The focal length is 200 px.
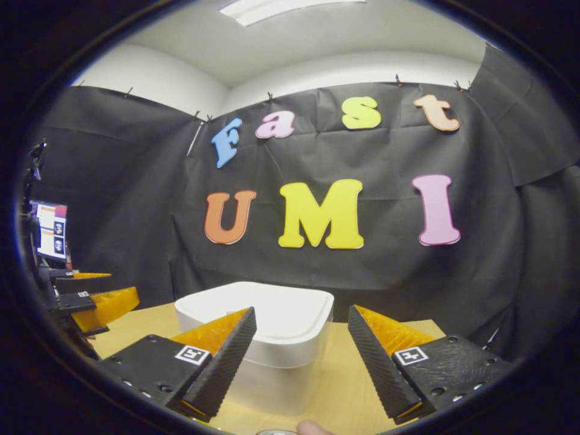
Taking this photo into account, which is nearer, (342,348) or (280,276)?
(342,348)

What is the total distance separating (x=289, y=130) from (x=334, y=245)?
685mm

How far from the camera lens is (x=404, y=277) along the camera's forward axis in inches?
21.48

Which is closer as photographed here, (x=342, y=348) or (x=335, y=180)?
(x=342, y=348)

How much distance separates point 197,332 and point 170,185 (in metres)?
1.240

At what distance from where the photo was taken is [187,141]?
1159 millimetres

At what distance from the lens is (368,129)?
71.6cm

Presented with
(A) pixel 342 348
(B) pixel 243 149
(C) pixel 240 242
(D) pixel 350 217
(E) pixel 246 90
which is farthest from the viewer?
(E) pixel 246 90

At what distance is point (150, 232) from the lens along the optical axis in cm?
93.5

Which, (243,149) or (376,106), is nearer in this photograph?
(376,106)

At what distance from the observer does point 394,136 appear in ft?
2.161

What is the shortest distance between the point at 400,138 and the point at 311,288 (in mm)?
792

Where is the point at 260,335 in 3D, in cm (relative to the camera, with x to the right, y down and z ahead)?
(-3.3, 13.7, 16.3)

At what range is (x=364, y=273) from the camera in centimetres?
61.2

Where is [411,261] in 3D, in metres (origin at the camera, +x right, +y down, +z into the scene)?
(0.412, 0.170, 0.542)

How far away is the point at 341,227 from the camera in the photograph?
68.5cm

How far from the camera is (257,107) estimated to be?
3.489ft

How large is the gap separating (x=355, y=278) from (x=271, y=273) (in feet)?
1.153

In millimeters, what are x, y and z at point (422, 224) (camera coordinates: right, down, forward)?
(450, 23, 545)

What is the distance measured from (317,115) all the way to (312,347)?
3.353 feet

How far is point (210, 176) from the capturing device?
1066 millimetres

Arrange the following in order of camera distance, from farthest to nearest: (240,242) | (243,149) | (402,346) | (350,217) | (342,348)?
(243,149) → (240,242) → (350,217) → (342,348) → (402,346)

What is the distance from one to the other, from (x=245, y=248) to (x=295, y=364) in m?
0.742
